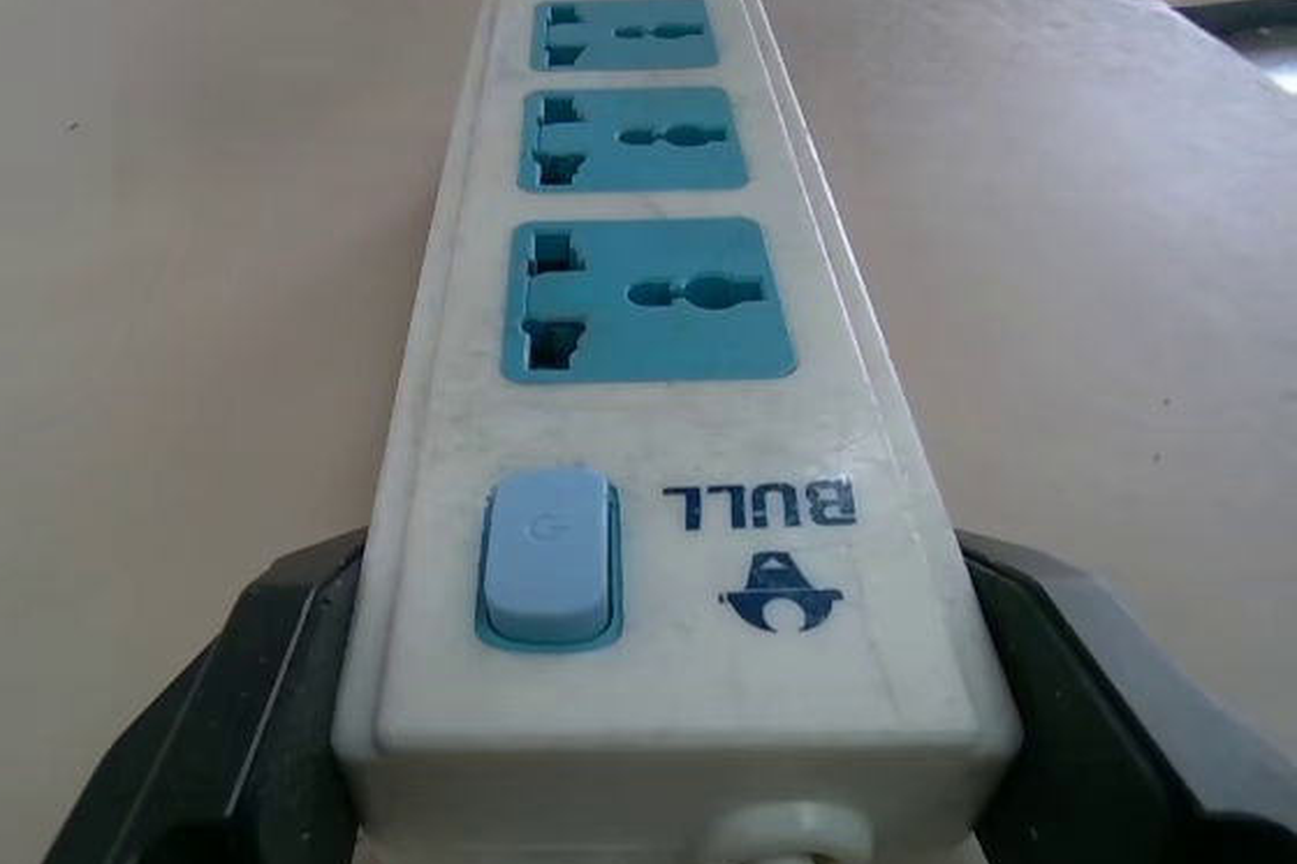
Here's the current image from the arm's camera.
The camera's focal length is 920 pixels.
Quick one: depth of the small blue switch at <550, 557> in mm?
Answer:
81 millimeters
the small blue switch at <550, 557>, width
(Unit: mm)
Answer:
12 millimeters
